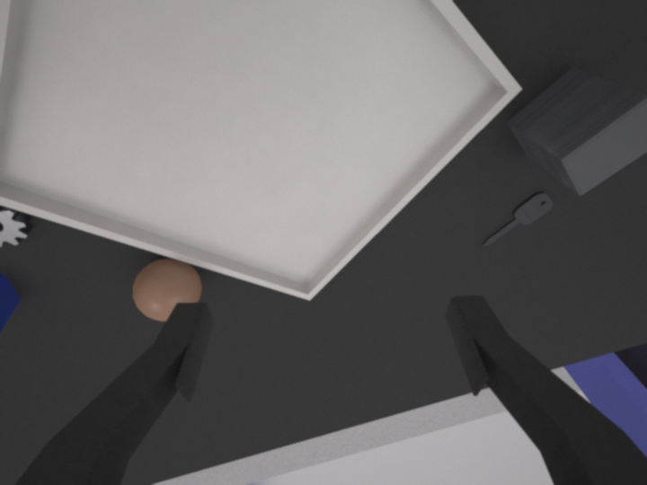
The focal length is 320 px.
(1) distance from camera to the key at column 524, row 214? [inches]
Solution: 10.3 in.
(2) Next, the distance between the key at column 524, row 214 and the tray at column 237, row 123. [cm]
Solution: 23.2 cm.
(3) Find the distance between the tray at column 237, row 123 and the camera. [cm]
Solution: 17.2 cm.
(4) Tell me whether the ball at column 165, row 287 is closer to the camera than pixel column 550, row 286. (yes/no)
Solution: Yes.
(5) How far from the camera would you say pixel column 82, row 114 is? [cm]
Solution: 15.6 cm.
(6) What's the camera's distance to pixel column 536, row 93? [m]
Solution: 0.194 m.
